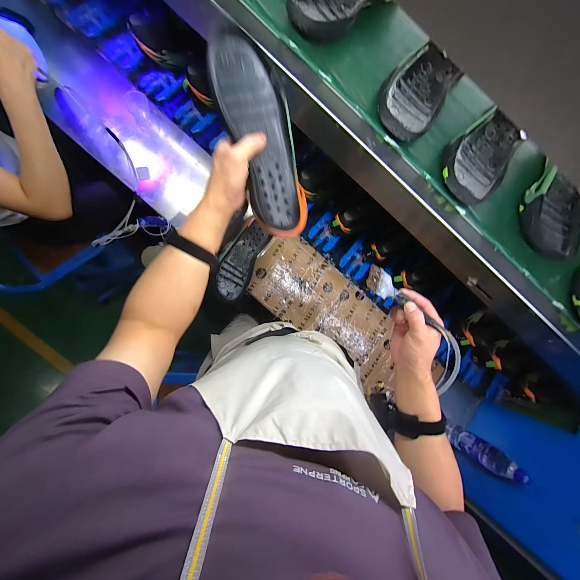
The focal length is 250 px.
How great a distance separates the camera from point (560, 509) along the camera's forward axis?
27.56 inches

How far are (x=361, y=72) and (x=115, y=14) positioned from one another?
91.1cm

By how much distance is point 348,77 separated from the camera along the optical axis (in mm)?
430

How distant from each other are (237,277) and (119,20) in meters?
0.924

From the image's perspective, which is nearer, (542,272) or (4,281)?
(542,272)

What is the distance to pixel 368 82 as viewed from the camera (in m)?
0.437

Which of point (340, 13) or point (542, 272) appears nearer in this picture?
point (340, 13)

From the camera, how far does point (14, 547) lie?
0.126 meters

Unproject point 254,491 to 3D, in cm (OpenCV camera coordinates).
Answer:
(-2.6, 14.8, 18.2)

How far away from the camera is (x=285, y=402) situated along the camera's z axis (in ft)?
0.815

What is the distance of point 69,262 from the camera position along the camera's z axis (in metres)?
0.915

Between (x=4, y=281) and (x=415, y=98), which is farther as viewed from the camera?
(x=4, y=281)

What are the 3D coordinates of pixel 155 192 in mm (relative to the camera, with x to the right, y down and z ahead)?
(-406, -292, 748)

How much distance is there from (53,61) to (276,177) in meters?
1.254

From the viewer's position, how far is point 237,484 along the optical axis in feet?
0.595

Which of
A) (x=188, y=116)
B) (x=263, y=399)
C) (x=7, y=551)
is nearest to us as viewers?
(x=7, y=551)

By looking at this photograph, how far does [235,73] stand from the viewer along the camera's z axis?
34.9 cm

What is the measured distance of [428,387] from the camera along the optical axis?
402 millimetres

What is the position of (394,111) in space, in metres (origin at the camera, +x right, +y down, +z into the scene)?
(0.171, -0.294, 0.409)

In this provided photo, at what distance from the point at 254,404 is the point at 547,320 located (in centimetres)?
53.5

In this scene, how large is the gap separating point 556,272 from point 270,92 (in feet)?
1.941

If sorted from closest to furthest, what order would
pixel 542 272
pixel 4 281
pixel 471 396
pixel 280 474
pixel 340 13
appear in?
1. pixel 280 474
2. pixel 340 13
3. pixel 542 272
4. pixel 471 396
5. pixel 4 281

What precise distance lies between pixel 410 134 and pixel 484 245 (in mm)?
234
